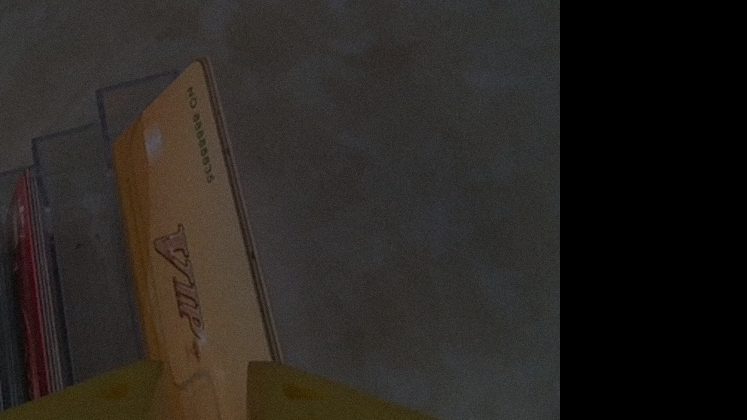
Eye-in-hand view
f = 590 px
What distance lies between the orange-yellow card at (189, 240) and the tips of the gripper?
5.3 cm.
